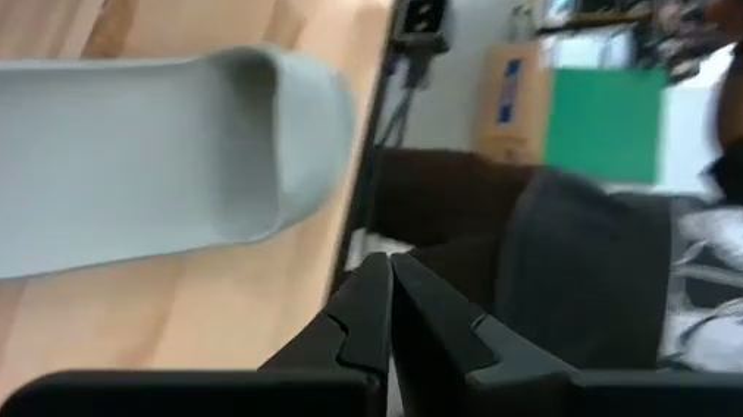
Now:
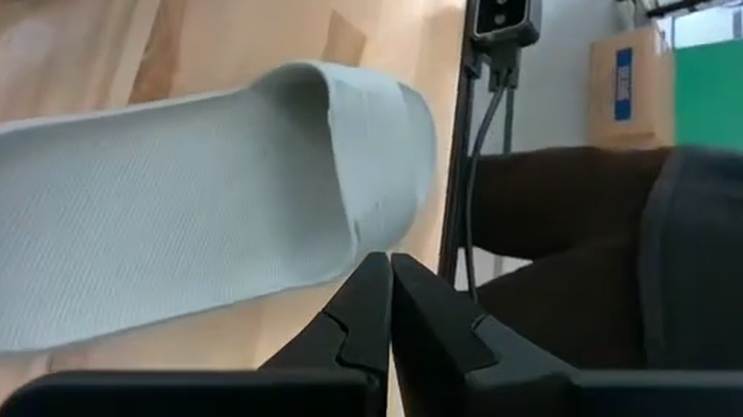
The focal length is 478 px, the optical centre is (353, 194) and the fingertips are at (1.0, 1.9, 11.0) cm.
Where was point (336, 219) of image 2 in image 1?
[267, 191]
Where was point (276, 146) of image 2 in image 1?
[220, 119]
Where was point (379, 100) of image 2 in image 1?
[316, 91]
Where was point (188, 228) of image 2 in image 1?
[134, 182]
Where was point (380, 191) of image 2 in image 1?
[307, 171]
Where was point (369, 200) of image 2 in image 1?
[297, 178]
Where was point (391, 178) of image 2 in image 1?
[316, 161]
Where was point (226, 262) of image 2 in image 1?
[165, 217]
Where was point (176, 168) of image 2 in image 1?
[128, 125]
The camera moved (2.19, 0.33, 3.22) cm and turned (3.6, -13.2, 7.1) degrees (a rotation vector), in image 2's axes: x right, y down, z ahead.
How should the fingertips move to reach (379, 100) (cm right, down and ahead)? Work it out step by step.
In image 1: (316, 91)
Lens distortion: small
With the camera's turn undone = (316, 91) rotated by (-3.6, 13.2, -7.1) degrees = (416, 120)
Disparity in x = 416 − 379 = 37 px
Pixels from centre = 416 − 353 = 63 px
Depth = (focal length × move right − pixels from centre × move ahead) / disparity = (478 × 2.19 − 63 × 3.22) / 37 = (1046.82 − 202.86) / 37 = 843.96 / 37 = 22.8 cm
Right of the camera = (x − centre x) × depth / focal length = (379 − 353) × 22.8 / 478 = 1.2 cm
Down from the camera = (y − centre y) × depth / focal length = (100 − 194) × 22.8 / 478 = -4.5 cm
From the fingertips = (right, down, depth) − fingertips = (1.2, -4.5, 22.8) − (1.0, 1.9, 11.0) = (0.2, -6.4, 11.8) cm
Between the fingers? no
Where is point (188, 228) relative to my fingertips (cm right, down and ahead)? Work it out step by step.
In image 1: (134, 182)
Lens distortion: small
With the camera's turn undone = (134, 182) rotated by (-3.6, 13.2, -7.1) degrees = (258, 231)
Disparity in x = 258 − 188 = 70 px
Pixels from centre = 258 − 353 = -95 px
Depth = (focal length × move right − pixels from centre × move ahead) / disparity = (478 × 2.19 − (-95) × 3.22) / 70 = (1046.82 − (-305.9)) / 70 = 1352.72 / 70 = 19.3 cm
Right of the camera = (x − centre x) × depth / focal length = (188 − 353) × 19.3 / 478 = -6.7 cm
Down from the camera = (y − centre y) × depth / focal length = (228 − 194) × 19.3 / 478 = 1.4 cm
From the fingertips = (right, down, depth) − fingertips = (-6.7, 1.4, 19.3) − (1.0, 1.9, 11.0) = (-7.7, -0.5, 8.3) cm
Between the fingers? no
